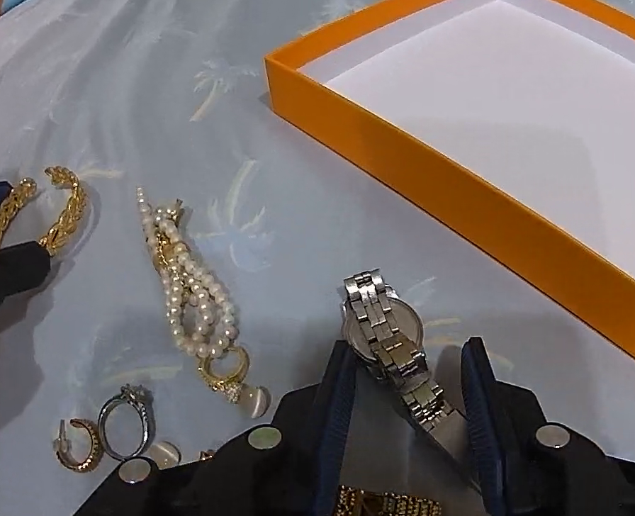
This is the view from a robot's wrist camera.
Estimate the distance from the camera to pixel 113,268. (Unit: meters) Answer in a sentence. Seen from the camera, pixel 113,268 lies at a depth of 0.159 m.
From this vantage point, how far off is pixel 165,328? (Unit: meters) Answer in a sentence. The scene depth at pixel 165,328 is 0.143 m.
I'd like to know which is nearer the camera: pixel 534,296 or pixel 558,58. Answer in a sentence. Comparing how far pixel 534,296 and pixel 558,58 are from the camera, the nearer is pixel 534,296.
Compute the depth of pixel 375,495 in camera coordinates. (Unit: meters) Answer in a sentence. The image puts pixel 375,495 at a depth of 0.102 m.
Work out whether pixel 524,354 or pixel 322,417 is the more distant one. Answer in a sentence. In terms of distance to the camera, between pixel 524,354 and pixel 322,417 the larger belongs to pixel 524,354.
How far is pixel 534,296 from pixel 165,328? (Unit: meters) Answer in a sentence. In the real scene, pixel 534,296 and pixel 165,328 are separated by 0.126 m, point to point.
